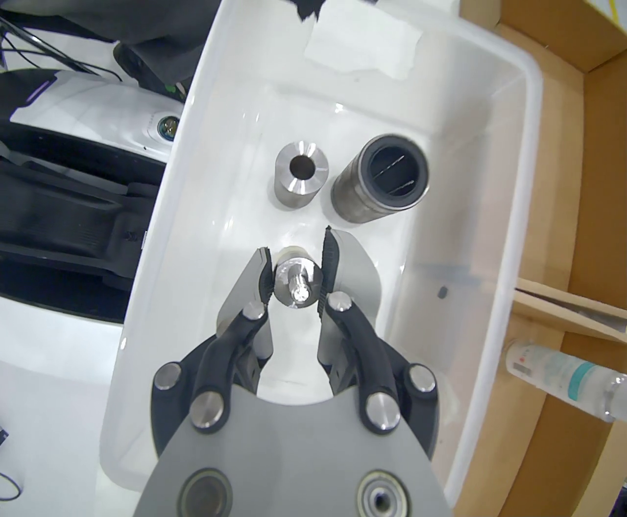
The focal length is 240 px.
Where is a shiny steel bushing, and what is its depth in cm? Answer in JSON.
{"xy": [299, 172], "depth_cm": 17.3}
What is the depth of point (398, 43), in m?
0.15
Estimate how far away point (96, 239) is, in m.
0.47
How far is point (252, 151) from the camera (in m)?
0.21
